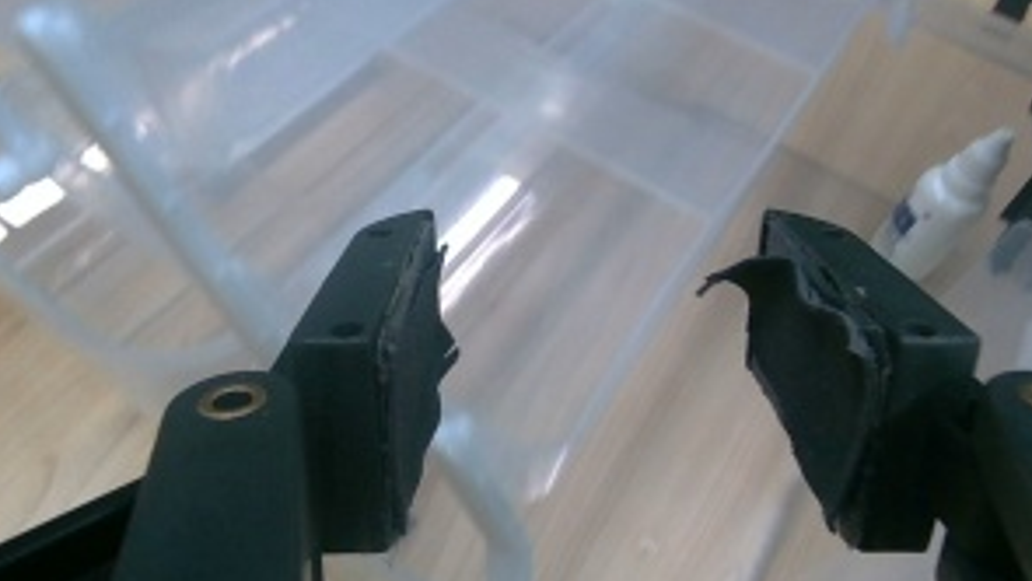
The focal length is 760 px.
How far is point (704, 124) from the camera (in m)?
0.41
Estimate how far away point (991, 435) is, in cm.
6.9
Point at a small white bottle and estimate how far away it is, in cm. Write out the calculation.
Pixel: (942, 201)
Edges: (921, 173), (979, 218)
Size in the image = √((979 − 921)² + (218 − 173)²) = 73 px
Real size ≈ 3.0 cm
Depth = focal length × real size / size in the image = 760 × 3.0 / 73 = 31.2 cm
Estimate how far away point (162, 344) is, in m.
0.30
